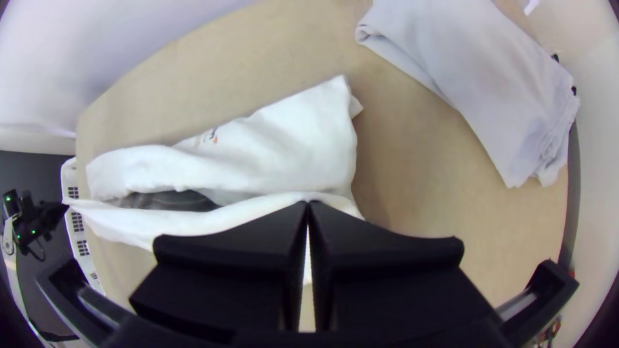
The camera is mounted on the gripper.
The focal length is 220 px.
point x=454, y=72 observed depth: 7.1 in
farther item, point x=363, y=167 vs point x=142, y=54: Point x=142, y=54
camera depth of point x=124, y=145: 12.9 in
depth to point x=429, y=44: 7.2 in
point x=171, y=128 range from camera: 11.5 in
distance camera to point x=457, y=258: 1.5 in
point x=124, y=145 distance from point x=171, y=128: 6.6 in
